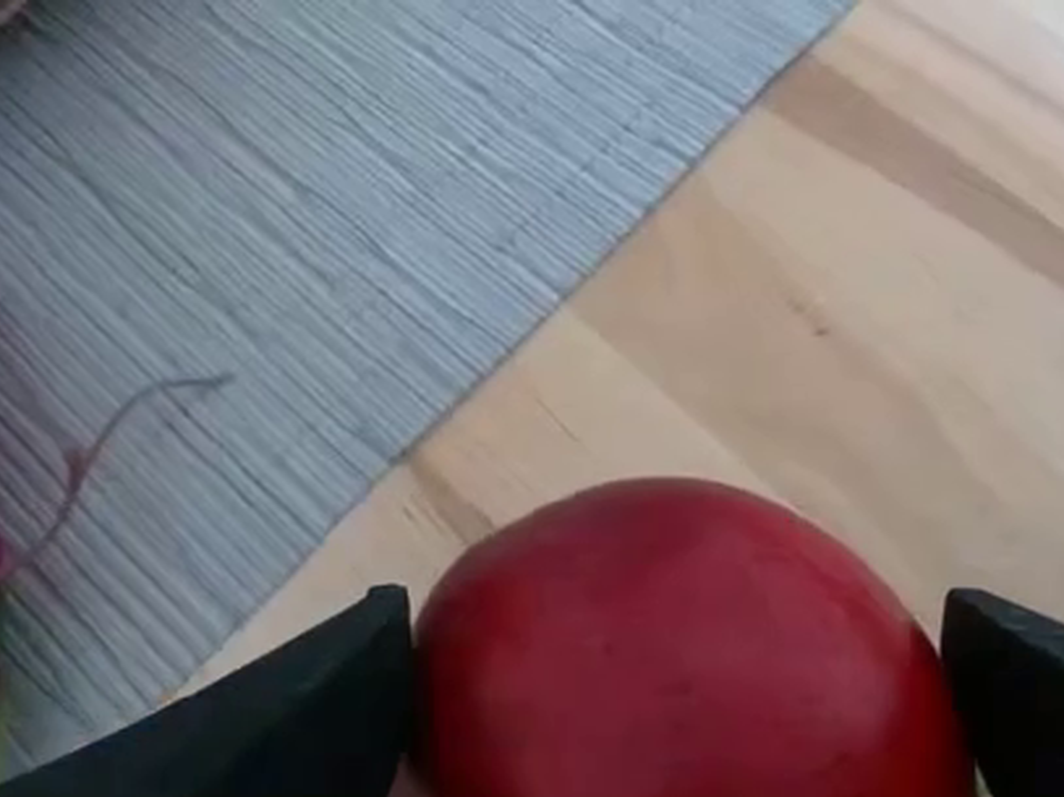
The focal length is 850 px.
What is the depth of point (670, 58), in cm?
20.7
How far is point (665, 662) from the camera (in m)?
0.089
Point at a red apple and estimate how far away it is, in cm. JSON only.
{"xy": [683, 706], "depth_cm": 8.7}
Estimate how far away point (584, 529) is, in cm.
10.1
